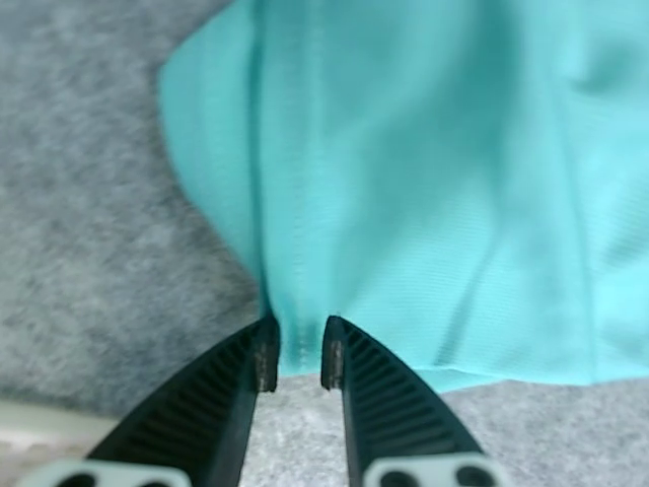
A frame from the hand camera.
between point x=59, y=300 and point x=238, y=348 which is further from camera
Answer: Point x=59, y=300.
between point x=226, y=19 and point x=48, y=326 which is further from camera
Answer: Point x=48, y=326.
How far off is point x=325, y=38 from whoever took this picture?
Answer: About 110 mm.
how far between point x=113, y=149 and point x=59, y=300
Answer: About 50 mm.
please estimate depth for point x=113, y=149
Answer: About 124 mm.
is point x=145, y=192 closer than 54 mm to the camera
Answer: No.
What's the 3D distance point x=325, y=38 to point x=238, y=348?
Answer: About 77 mm.
